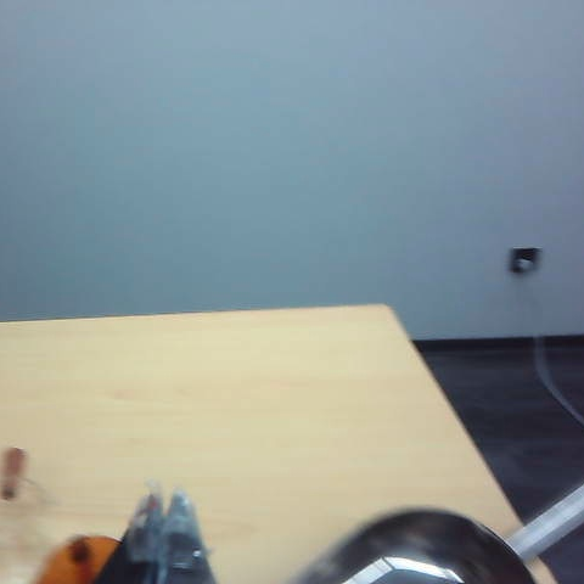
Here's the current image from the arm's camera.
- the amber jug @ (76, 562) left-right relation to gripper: left
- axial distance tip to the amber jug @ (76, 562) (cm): 14.2
